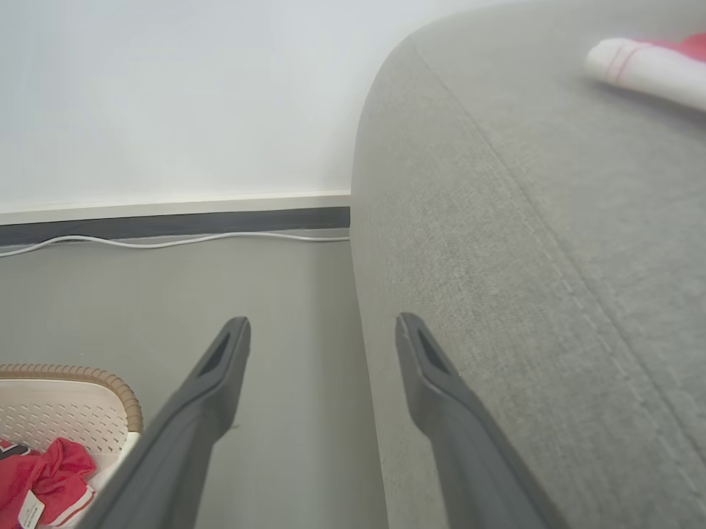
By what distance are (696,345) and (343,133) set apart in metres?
0.539

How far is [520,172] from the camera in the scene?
6.13 inches

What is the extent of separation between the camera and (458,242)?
0.165 metres

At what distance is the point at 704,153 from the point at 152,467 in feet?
0.581

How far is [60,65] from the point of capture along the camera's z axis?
45.4 cm

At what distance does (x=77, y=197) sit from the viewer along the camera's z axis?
58.6 centimetres

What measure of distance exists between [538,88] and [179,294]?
0.530m

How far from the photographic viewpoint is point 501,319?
131 mm

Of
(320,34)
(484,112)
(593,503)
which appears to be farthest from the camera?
(320,34)

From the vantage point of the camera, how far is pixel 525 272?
0.431ft

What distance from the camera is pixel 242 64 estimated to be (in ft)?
1.604

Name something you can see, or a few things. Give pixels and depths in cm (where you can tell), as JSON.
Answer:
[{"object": "seat", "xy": [582, 258], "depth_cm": 12.0}, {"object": "white cord", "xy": [143, 246]}]

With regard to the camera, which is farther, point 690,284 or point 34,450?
point 34,450

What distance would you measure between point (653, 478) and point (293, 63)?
542 mm

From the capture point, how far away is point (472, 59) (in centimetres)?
23.8

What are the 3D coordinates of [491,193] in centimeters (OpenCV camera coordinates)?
(5.7, -2.9, 16.0)

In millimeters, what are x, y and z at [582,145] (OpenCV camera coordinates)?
(86, -45, 149)

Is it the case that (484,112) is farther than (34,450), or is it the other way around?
(34,450)
